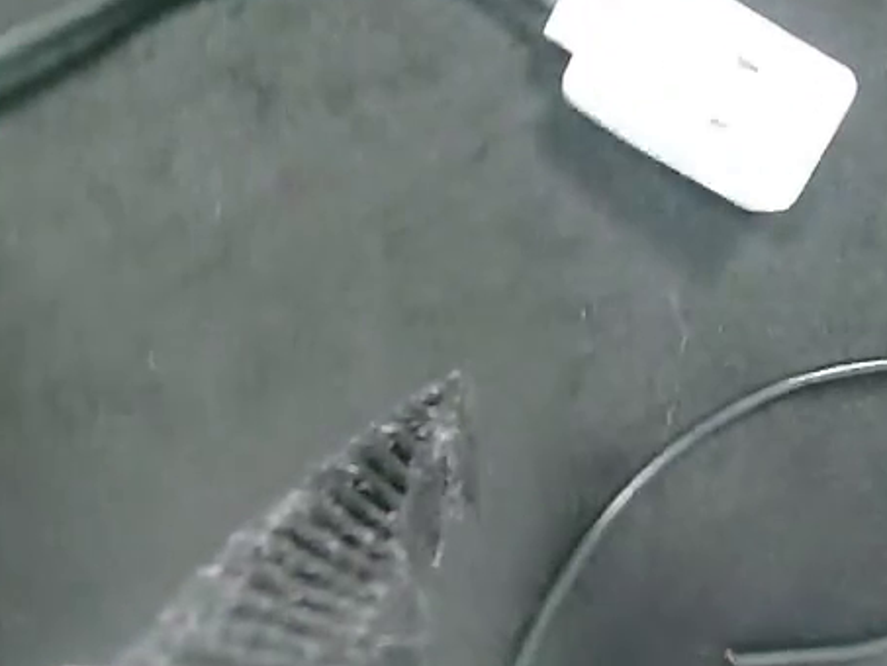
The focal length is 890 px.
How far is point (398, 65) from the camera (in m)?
0.175
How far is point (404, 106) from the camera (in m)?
0.175
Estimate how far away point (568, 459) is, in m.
0.186
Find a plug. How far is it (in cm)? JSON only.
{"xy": [690, 75], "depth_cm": 16.9}
